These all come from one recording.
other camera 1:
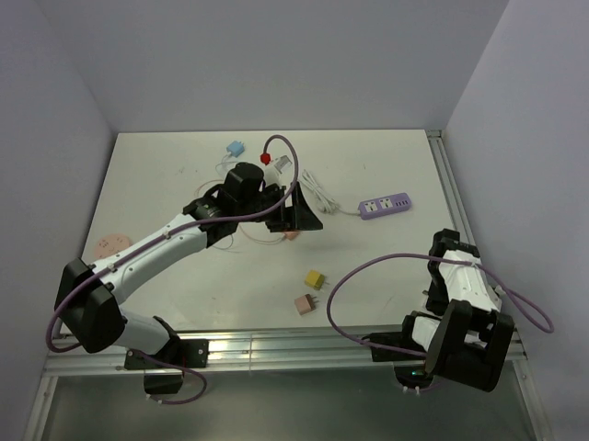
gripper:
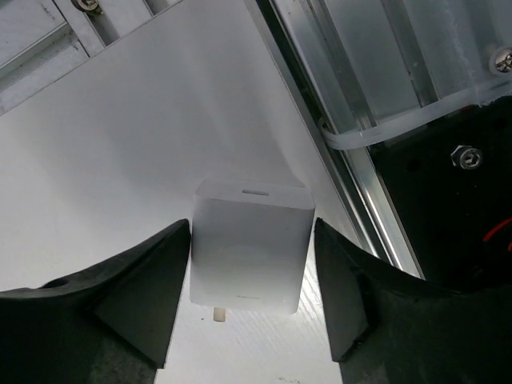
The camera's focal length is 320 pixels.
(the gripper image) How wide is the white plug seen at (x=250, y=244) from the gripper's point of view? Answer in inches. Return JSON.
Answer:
{"estimate_in": 2.0}
